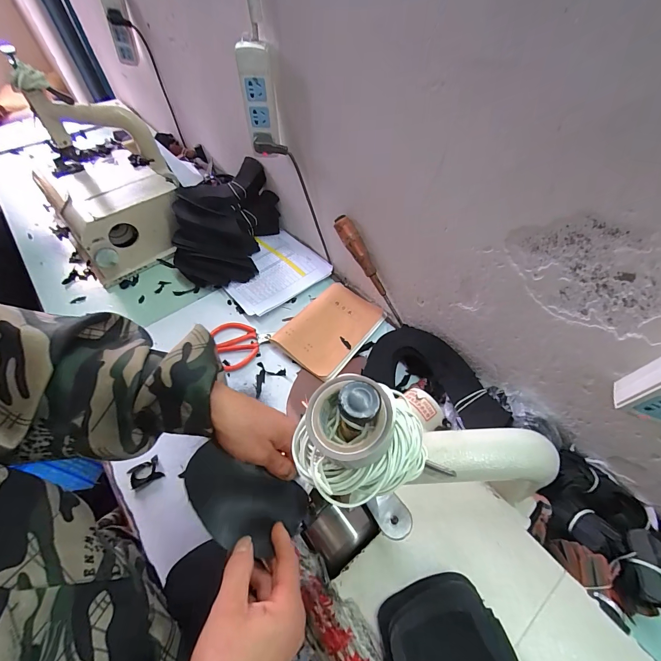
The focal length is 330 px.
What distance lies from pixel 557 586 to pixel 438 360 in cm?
30.5

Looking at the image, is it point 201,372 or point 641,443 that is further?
point 641,443

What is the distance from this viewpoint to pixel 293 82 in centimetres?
52.5

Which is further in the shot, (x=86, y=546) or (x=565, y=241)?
(x=565, y=241)

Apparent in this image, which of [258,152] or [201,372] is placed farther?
[258,152]

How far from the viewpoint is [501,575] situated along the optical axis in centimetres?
30.7

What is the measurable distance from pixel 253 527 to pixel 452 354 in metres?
0.379

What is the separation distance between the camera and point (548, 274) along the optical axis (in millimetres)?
374

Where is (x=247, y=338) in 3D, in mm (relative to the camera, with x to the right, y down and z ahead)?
(-163, 16, 649)

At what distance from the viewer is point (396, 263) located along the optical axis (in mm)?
611

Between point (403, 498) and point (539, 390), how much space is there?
271 millimetres

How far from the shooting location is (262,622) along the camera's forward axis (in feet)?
0.774

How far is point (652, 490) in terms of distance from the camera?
1.362 ft

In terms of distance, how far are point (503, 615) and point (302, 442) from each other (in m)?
0.263

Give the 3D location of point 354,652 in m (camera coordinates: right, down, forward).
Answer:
(0.020, 0.275, 0.282)

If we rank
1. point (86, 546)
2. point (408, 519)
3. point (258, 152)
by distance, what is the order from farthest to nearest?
1. point (258, 152)
2. point (408, 519)
3. point (86, 546)

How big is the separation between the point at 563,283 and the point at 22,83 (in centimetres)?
98.0

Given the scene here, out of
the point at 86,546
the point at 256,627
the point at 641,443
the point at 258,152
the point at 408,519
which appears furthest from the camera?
the point at 258,152

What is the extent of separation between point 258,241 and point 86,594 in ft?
2.256

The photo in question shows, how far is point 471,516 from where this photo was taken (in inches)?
13.35

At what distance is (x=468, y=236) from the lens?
17.05 inches

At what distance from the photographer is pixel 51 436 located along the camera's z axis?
1.008 feet

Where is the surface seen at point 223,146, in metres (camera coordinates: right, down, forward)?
(-0.327, -0.561, 1.009)
